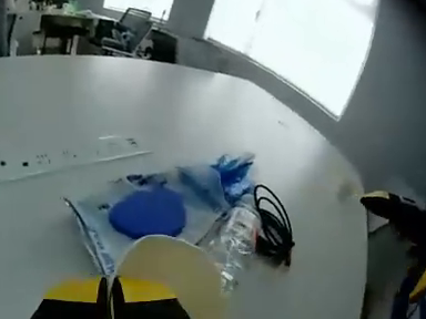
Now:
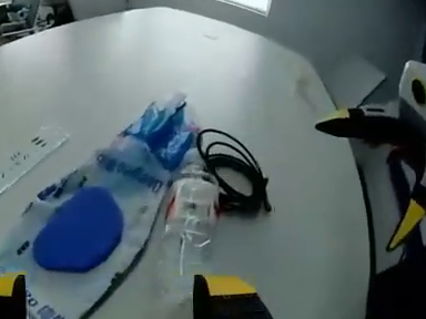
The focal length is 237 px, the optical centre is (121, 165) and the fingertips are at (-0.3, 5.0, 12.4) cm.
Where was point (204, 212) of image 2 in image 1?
[249, 234]
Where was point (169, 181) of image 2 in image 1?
[227, 209]
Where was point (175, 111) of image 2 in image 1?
[243, 164]
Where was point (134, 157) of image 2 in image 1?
[206, 181]
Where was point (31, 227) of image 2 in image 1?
[113, 196]
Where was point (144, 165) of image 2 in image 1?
[212, 190]
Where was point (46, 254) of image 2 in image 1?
[119, 219]
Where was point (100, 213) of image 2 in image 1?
[169, 208]
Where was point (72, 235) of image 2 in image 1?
[145, 214]
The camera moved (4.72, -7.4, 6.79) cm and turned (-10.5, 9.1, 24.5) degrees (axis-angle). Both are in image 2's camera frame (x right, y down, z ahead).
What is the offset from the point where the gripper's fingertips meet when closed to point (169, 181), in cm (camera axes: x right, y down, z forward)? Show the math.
In image 1: (227, 209)
Lens distortion: large, but it has little effect on this depth
Corrected for the turn = (227, 209) rotated by (10.5, -9.1, -24.5) degrees = (185, 128)
Parallax in y = 128 - 181 = -53 px
Pixels from centre = 128 - 165 = -37 px
Depth = (focal length × move down - pixels from centre × move ahead) / parallax = (237 × (-7.4) - (-37) × 6.79) / (-53) = (-1753.8 - (-251.23)) / (-53) = -1502.57 / (-53) = 28.4 cm
Right of the camera = (x - centre x) × depth / focal length = (169 - 121) × 28.4 / 237 = 5.8 cm
Down from the camera = (y - centre y) × depth / focal length = (181 - 165) × 28.4 / 237 = 1.9 cm
From the fingertips = (right, down, depth) - fingertips = (5.8, 1.9, 28.4) - (-0.3, 5.0, 12.4) = (6.1, -3.1, 16.0) cm
If I closed now, would that point be between the fingertips? no
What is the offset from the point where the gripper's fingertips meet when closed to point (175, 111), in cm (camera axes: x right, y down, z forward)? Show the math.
In image 1: (243, 164)
Lens distortion: too large to triangulate
Depth ≈ 32.8 cm
Right of the camera ≈ 7.9 cm
Down from the camera ≈ -7.9 cm
From the fingertips = (right, down, depth) - fingertips = (7.9, -7.9, 32.8) - (-0.3, 5.0, 12.4) = (8.2, -12.9, 20.4) cm
If I closed now, would that point be between the fingertips? no
